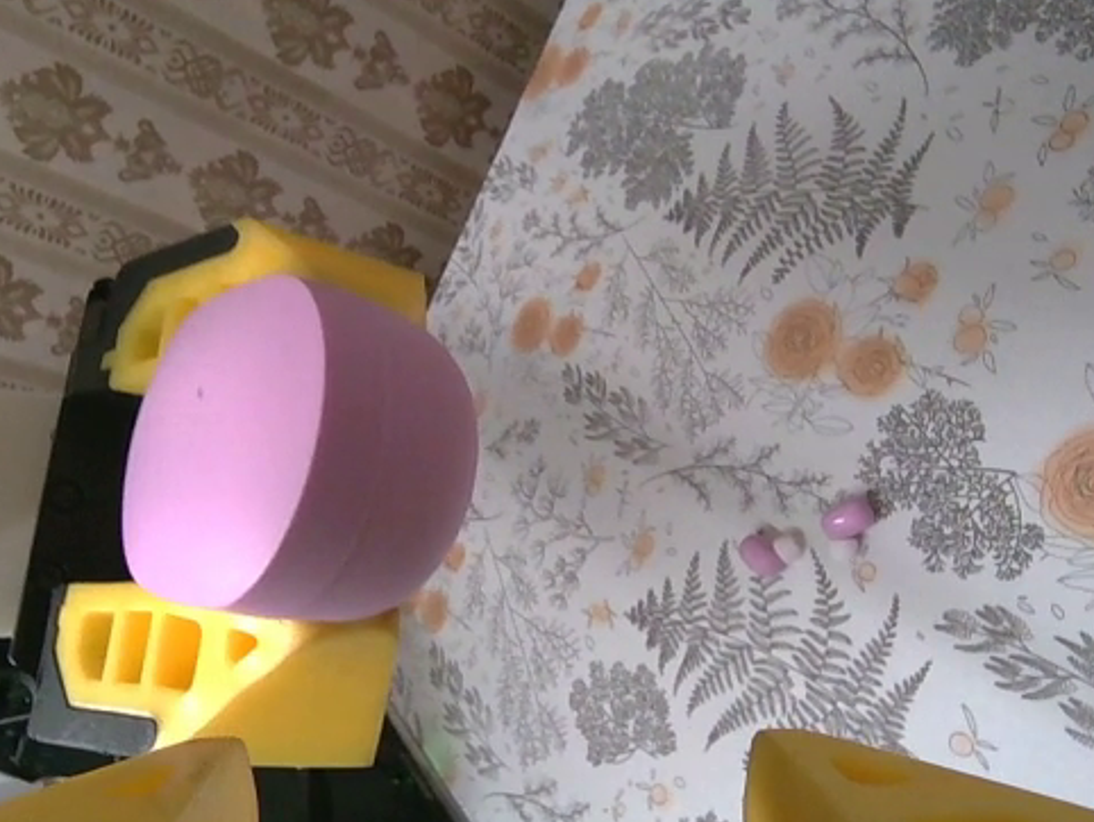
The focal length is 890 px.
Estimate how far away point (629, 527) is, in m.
0.475
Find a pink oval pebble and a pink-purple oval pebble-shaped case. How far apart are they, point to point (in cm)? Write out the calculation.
Pink oval pebble: at (850, 518), depth ≈ 36.3 cm
Pink-purple oval pebble-shaped case: at (305, 466), depth ≈ 9.4 cm
Difference in the image plane ≈ 17.0 cm
Depth difference = 36.3 − 9.4 = 26.9 cm
Straight-line distance = √(difference in the image plane² + depth difference²) = √(17.0² + 26.9²) = 31.8 cm
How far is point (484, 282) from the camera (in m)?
0.662
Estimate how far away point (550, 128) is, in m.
0.648
